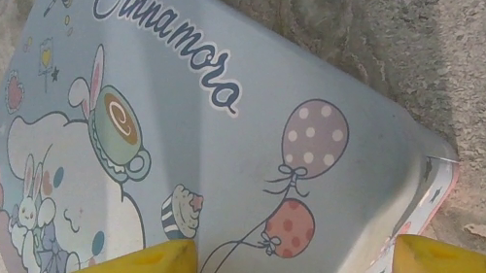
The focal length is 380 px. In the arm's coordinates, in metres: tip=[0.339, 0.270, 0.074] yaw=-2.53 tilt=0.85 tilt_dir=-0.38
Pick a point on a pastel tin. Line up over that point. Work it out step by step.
Pastel tin: at (176, 121)
Going straight down, the gripper lands at: (298, 255)
Error right in the image ~ -0.032 m
Error up in the image ~ 0.036 m
Image right, in the arm's axes = (cos(yaw), sin(yaw)) = (cos(-2.53), sin(-2.53)) = (-0.819, -0.574)
Image up, in the arm's axes = (-sin(yaw), cos(yaw)) = (0.574, -0.819)
Move = error right * image right + error up * image up = -0.032 * (-0.819, -0.574) + 0.036 * (0.574, -0.819) = (0.047, -0.011) m
Target = tip + move = (0.339, 0.270) + (0.047, -0.011) = (0.386, 0.259) m
Distance to move = sqrt(0.047**2 + (-0.011)**2) = 0.048 m
Lined up before the move (within 0.02 m)? 0.048 >= 0.02, so no
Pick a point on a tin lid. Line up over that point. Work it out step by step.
Tin lid: at (225, 170)
Going straight down, the gripper lands at: (298, 255)
Error right in the image ~ -0.014 m
Error up in the image ~ 0.021 m
Image right, in the arm's axes = (cos(yaw), sin(yaw)) = (cos(-2.53), sin(-2.53)) = (-0.819, -0.574)
Image up, in the arm's axes = (-sin(yaw), cos(yaw)) = (0.574, -0.819)
Move = error right * image right + error up * image up = -0.014 * (-0.819, -0.574) + 0.021 * (0.574, -0.819) = (0.024, -0.009) m
Target = tip + move = (0.339, 0.270) + (0.024, -0.009) = (0.363, 0.261) m
Distance to move = sqrt(0.024**2 + (-0.009)**2) = 0.026 m
Lined up before the move (within 0.02 m)? 0.026 >= 0.02, so no
